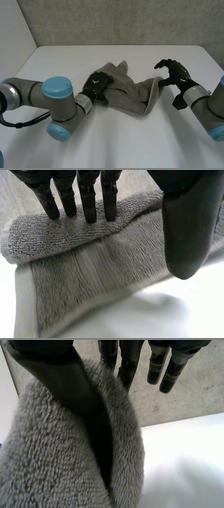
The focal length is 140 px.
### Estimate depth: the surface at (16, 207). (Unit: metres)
~0.512 meters

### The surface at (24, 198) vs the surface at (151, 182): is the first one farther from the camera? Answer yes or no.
no

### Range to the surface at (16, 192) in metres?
~0.506 meters

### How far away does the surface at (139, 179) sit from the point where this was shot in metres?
~0.872 meters

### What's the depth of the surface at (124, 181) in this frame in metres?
~0.809 meters

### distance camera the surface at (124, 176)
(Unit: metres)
~0.802 meters

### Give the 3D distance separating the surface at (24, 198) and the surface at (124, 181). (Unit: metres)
~0.552 meters

